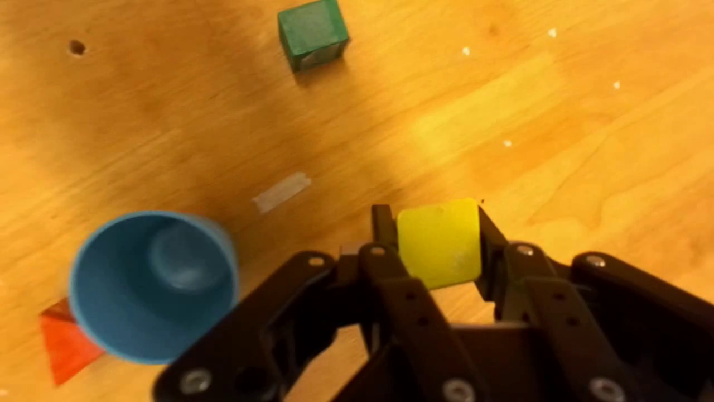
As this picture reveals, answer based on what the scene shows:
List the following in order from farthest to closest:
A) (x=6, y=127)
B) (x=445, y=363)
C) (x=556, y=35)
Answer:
(x=556, y=35), (x=6, y=127), (x=445, y=363)

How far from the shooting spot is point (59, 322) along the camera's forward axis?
0.255m

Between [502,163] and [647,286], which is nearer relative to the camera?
[647,286]

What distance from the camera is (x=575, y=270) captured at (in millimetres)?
122

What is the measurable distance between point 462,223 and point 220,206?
0.586 ft

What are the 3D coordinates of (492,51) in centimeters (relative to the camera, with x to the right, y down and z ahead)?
(9.6, -10.9, 29.6)

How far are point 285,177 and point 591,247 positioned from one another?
0.786 feet

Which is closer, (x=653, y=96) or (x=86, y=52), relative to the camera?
(x=86, y=52)

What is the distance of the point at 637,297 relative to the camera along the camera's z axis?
106 millimetres

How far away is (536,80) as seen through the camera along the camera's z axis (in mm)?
303

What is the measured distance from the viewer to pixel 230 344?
0.087 metres

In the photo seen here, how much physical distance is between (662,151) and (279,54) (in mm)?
302

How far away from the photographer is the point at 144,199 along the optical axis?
0.263 meters

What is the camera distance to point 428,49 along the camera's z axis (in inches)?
11.35

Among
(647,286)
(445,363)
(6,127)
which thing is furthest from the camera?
(6,127)

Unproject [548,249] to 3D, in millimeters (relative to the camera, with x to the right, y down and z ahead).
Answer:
(144, 35, 312)

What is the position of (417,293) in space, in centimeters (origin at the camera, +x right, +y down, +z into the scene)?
(1.4, 2.2, 9.8)

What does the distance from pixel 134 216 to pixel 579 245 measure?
303 millimetres

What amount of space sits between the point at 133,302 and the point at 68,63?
153mm

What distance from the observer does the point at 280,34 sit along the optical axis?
0.252 metres

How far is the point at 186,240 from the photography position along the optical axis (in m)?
0.266

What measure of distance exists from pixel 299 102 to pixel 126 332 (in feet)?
0.552

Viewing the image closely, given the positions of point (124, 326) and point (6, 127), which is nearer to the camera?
point (124, 326)
